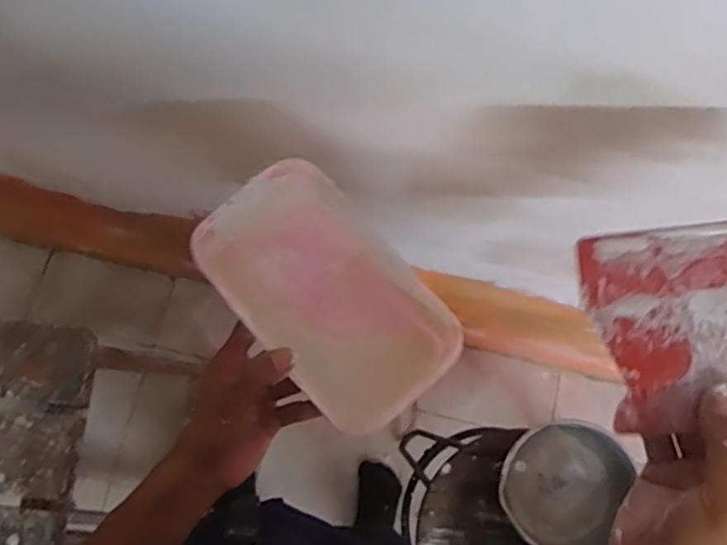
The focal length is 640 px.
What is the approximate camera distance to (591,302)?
34.1 centimetres

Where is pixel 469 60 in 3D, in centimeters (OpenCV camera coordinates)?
(6.6, -13.2, 39.7)

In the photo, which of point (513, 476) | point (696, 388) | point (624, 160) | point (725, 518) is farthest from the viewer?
point (513, 476)

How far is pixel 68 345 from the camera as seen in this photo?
732 mm

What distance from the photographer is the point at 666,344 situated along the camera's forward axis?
1.089ft

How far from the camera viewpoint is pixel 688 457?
350 mm

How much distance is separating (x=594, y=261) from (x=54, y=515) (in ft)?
2.128

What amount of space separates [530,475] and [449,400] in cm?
54.9

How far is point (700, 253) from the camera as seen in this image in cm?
32.9

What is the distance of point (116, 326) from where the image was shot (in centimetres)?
147.8

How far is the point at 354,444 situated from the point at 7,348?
769 mm

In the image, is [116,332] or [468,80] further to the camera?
[116,332]

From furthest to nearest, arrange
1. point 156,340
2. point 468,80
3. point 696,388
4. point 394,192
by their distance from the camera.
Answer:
1. point 156,340
2. point 394,192
3. point 468,80
4. point 696,388

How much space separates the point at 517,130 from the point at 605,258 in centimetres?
15.6

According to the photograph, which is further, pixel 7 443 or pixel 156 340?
pixel 156 340

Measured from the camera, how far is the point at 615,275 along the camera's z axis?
0.340 m

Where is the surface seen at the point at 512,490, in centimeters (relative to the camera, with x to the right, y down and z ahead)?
(21.1, 30.8, 90.2)

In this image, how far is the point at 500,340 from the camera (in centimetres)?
125.6

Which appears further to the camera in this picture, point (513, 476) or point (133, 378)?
point (133, 378)

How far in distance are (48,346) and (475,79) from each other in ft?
1.903

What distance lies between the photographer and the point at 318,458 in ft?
4.304

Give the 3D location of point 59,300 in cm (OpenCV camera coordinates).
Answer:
(-69.8, 6.4, 146.9)

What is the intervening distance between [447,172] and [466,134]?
0.271 ft
